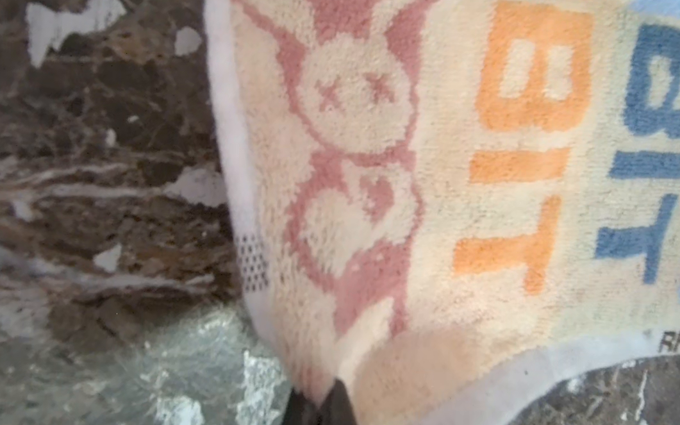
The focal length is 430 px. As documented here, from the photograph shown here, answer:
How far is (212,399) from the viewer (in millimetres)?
126

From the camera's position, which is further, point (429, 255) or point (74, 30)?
point (429, 255)

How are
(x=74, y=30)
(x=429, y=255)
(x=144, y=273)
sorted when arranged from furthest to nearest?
(x=429, y=255), (x=144, y=273), (x=74, y=30)

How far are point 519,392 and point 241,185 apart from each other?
0.12 metres

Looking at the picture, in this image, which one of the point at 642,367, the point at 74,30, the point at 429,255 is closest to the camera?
the point at 74,30

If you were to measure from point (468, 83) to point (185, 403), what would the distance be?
0.11 meters

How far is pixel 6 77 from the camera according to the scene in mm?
82

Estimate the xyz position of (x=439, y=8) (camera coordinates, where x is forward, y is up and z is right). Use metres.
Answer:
(0.105, 0.048, 0.024)

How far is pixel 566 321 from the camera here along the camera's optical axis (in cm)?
16.3

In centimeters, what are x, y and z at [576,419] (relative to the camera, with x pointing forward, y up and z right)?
(19.6, -7.9, 9.7)

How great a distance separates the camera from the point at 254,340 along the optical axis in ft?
0.41

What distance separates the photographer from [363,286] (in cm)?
11.9

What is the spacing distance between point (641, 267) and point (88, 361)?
18.6 cm

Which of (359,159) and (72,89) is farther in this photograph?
(359,159)

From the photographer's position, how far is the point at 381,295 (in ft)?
0.41

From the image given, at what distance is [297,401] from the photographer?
0.09 meters

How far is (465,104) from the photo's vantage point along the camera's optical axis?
0.12m

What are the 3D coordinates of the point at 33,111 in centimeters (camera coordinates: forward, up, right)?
(8.6, 2.0, -6.5)

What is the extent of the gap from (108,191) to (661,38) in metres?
0.16

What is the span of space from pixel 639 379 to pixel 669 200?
0.08 m

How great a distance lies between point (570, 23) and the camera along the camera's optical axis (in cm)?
11.9

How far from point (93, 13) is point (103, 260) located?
2.08 inches

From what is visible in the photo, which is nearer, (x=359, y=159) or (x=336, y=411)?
(x=336, y=411)
